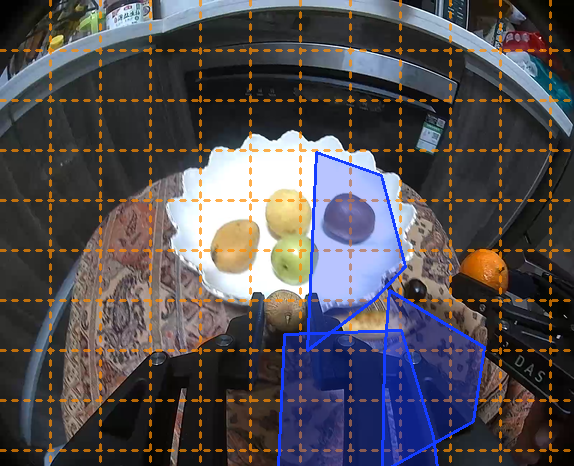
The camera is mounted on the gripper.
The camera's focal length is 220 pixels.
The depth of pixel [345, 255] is 0.257 m.
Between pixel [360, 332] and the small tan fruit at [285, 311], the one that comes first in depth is the small tan fruit at [285, 311].
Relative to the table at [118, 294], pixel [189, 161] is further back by 0.360 m.
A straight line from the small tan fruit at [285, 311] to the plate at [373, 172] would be 0.254 m long.
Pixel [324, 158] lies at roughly 0.318 m from the camera.
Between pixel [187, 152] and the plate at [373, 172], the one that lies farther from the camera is pixel [187, 152].
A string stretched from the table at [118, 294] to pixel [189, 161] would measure 0.481 m.
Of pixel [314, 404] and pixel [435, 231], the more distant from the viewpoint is pixel [435, 231].
